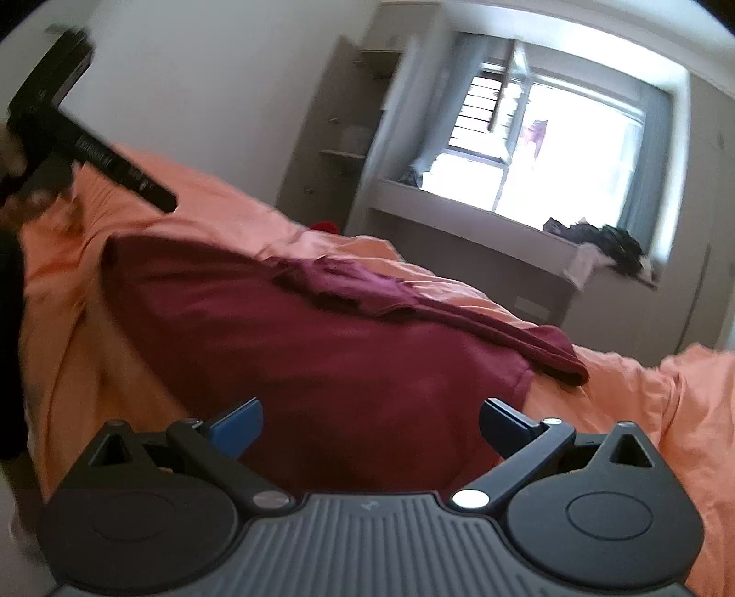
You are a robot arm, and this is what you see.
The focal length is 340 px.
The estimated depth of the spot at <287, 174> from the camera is 80 in.
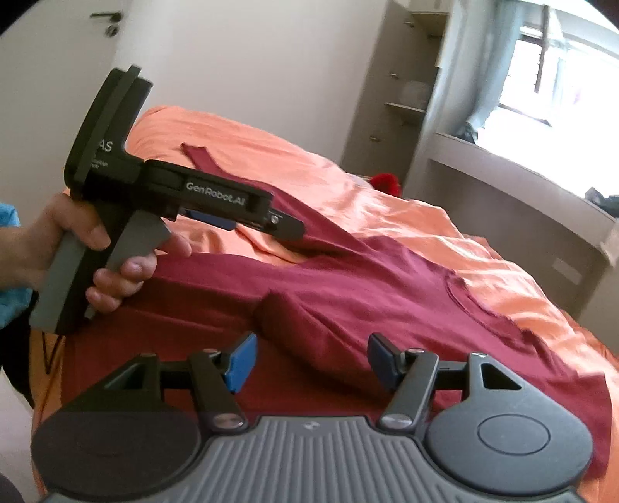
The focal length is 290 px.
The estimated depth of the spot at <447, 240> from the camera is 20 in.
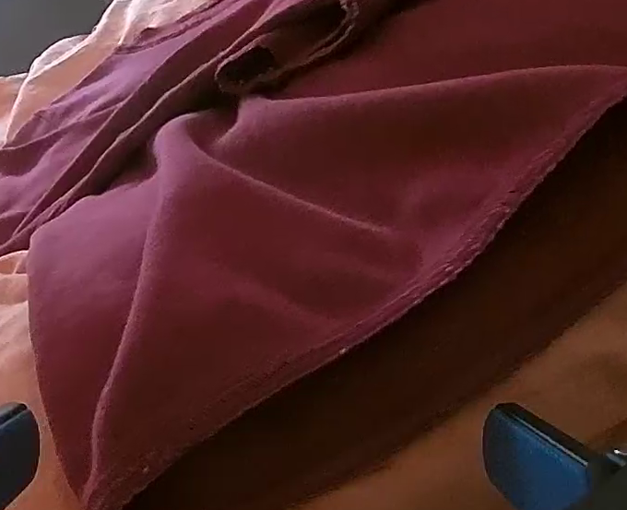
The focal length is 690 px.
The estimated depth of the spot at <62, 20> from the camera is 82 in.
